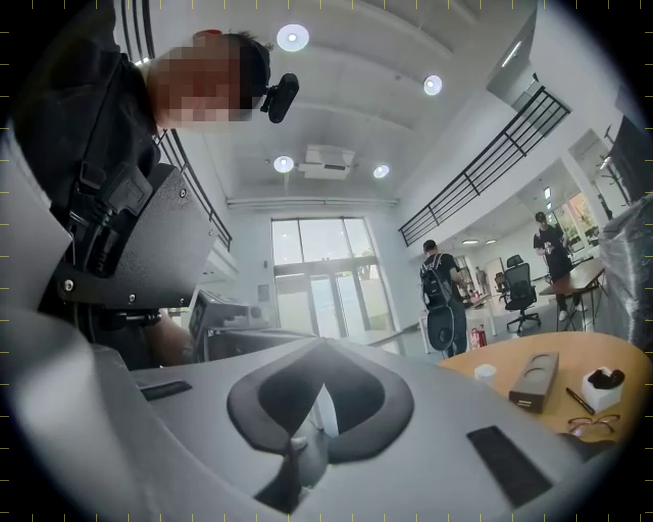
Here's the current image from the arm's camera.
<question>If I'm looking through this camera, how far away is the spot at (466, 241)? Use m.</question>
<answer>5.36</answer>
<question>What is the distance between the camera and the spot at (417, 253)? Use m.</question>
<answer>6.38</answer>
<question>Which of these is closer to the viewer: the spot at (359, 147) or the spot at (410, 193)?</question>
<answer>spot at (359, 147)</answer>
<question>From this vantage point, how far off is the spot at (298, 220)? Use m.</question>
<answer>6.71</answer>
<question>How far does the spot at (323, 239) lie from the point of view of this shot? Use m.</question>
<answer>6.70</answer>
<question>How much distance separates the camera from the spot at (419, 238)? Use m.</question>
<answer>6.20</answer>
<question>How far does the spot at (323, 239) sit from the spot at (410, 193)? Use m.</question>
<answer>4.68</answer>
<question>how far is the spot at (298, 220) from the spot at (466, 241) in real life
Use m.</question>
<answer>7.57</answer>
